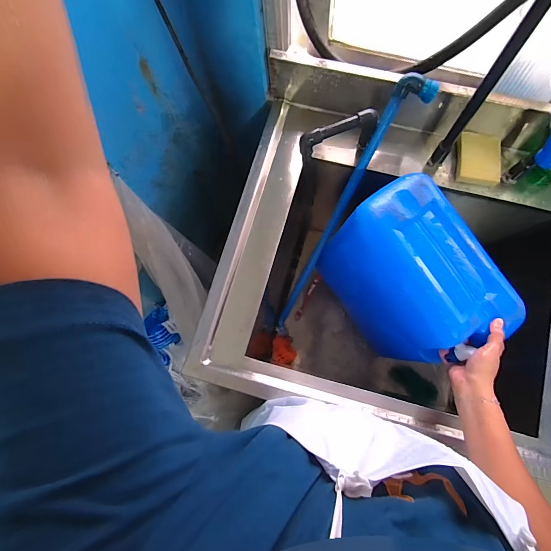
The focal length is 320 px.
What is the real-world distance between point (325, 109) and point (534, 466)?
0.772 m

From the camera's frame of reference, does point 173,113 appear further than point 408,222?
Yes

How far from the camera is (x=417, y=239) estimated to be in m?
0.513

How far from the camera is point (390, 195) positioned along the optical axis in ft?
1.736

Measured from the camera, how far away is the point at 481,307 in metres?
0.502

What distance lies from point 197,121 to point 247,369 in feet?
1.891

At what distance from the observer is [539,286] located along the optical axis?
60.7cm

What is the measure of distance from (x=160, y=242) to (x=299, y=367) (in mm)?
511

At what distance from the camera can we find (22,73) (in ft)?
0.507

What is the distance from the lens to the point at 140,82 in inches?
22.53

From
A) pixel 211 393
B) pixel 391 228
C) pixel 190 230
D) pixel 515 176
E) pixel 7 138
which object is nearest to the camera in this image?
pixel 7 138

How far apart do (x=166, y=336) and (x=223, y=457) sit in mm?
636

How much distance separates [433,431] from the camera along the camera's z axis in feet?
1.728

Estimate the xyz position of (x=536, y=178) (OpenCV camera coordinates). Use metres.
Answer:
(0.513, -0.189, 0.613)

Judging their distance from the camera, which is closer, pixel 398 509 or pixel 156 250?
pixel 398 509

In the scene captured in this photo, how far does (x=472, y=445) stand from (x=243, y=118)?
85.1 cm

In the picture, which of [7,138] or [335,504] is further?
[335,504]

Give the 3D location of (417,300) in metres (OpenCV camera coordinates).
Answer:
(0.234, 0.042, 0.518)

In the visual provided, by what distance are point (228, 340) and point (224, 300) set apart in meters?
0.077

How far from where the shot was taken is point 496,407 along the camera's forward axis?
1.431ft

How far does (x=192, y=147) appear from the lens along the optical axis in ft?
2.618

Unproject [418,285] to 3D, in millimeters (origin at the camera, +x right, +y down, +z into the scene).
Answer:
(229, 17, 505)

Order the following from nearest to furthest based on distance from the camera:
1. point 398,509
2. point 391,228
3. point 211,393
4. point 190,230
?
point 398,509, point 391,228, point 211,393, point 190,230
